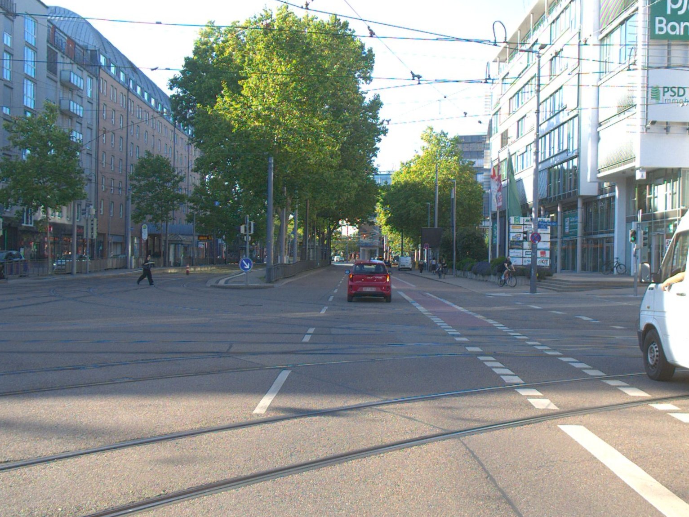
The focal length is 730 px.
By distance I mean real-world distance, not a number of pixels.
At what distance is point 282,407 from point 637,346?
28.5 ft

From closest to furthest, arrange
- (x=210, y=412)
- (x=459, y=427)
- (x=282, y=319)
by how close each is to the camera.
(x=459, y=427), (x=210, y=412), (x=282, y=319)

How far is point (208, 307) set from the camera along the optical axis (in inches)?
878

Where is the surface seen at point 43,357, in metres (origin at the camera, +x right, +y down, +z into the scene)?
(-4.54, 1.43, 11.13)

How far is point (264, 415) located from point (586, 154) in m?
55.0

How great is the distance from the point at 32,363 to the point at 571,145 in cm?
5474

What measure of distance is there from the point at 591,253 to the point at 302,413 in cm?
5563

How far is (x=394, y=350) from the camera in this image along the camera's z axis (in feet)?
41.4

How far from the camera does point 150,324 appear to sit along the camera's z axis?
16.7 m

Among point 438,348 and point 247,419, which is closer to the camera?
point 247,419

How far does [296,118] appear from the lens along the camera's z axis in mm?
41097

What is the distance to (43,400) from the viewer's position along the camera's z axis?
7970 millimetres

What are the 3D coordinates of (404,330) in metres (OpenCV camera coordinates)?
(1.35, 1.53, 16.17)

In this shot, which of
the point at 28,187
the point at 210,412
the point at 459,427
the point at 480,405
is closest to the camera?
the point at 459,427

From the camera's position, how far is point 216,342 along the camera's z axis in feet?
43.5

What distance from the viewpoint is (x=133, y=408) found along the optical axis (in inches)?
293

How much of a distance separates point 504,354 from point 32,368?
733cm

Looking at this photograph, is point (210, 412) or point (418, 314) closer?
point (210, 412)

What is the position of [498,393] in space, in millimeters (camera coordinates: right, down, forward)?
(1852, 1541, 8668)

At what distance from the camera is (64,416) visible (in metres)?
7.11

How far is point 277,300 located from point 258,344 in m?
13.0

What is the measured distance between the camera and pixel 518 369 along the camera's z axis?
1050 centimetres

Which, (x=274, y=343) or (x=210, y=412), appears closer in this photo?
(x=210, y=412)
